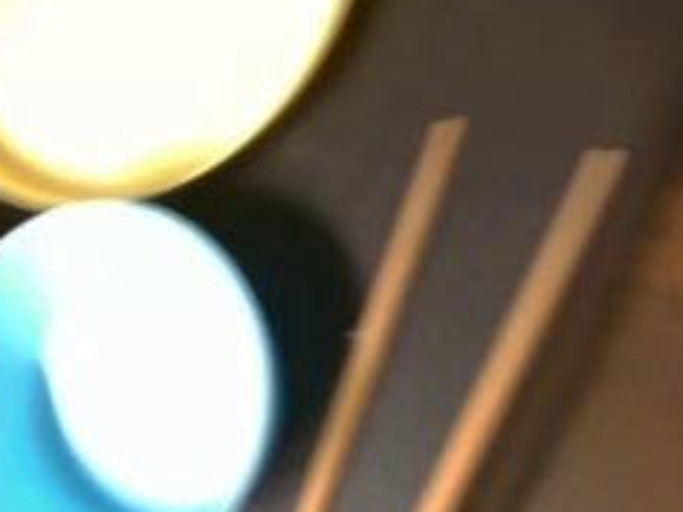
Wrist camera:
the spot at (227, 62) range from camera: 34 centimeters
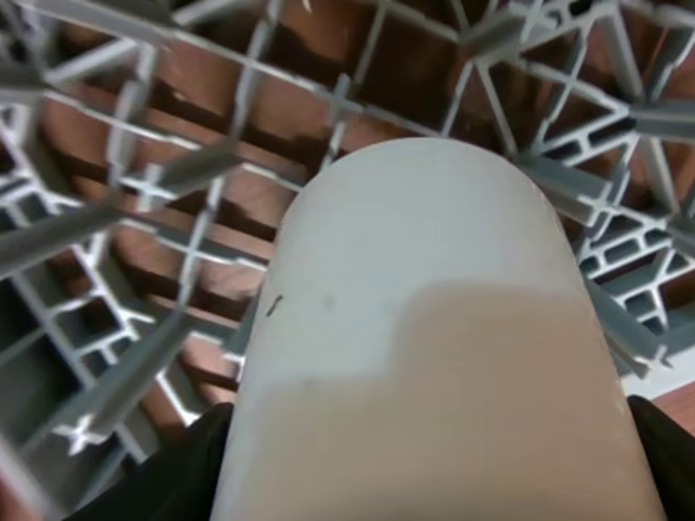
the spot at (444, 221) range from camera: 9 centimeters
